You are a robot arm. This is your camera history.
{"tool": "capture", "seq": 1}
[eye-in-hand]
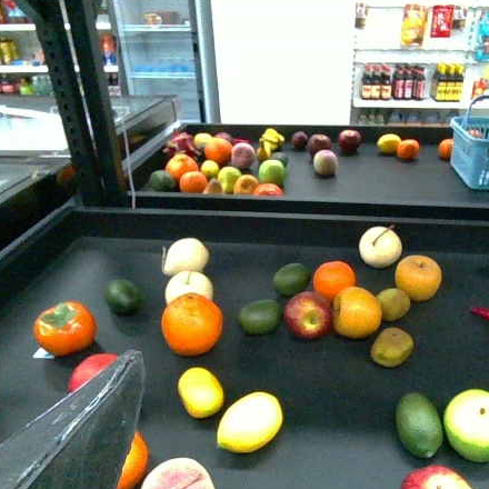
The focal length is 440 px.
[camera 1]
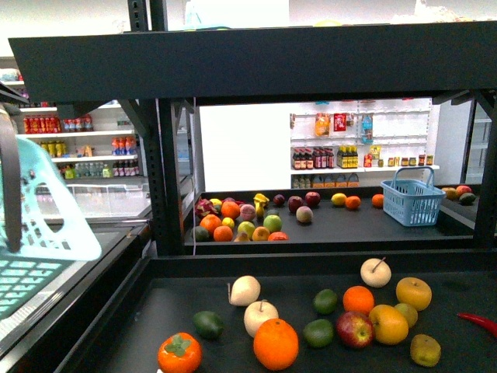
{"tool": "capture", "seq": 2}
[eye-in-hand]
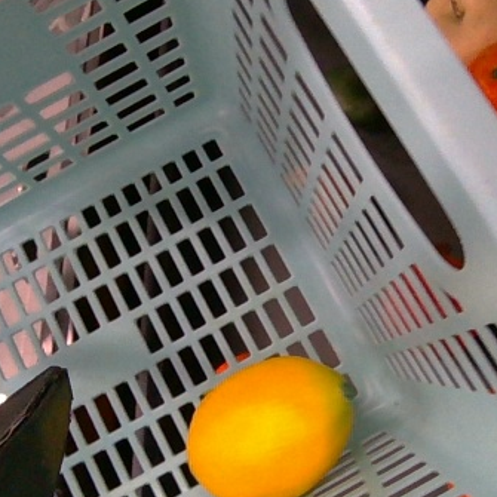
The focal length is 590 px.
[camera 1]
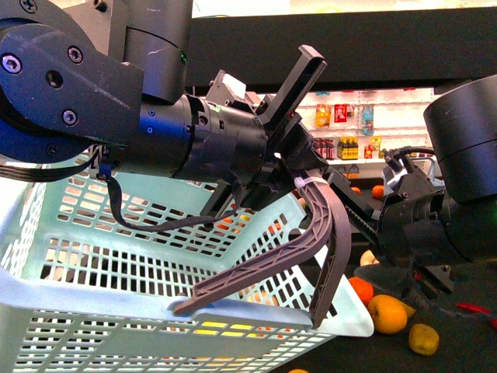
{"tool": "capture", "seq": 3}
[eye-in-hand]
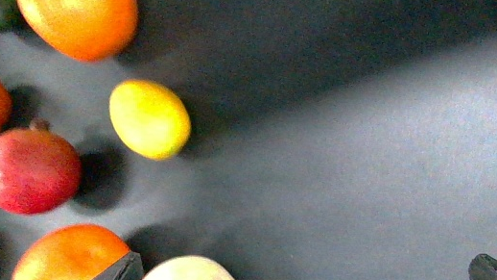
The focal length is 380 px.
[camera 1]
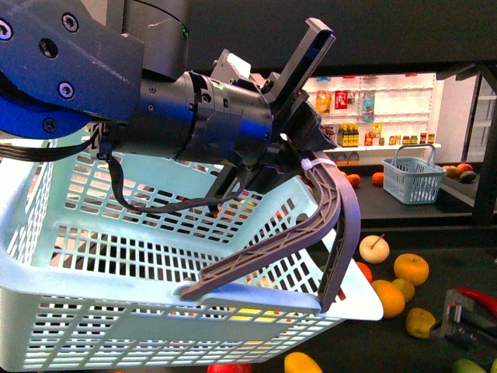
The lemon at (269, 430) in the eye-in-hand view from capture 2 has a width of 8 centimeters.
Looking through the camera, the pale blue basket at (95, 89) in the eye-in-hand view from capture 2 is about 29 centimeters away.
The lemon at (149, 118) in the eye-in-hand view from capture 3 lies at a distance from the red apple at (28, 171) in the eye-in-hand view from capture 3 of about 12 centimeters.
